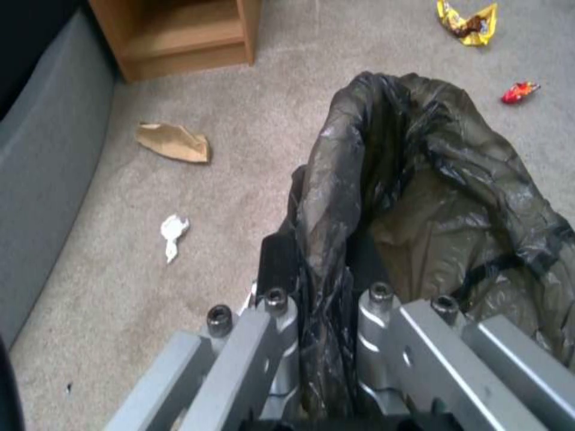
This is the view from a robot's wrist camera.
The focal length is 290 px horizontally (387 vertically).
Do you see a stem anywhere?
no
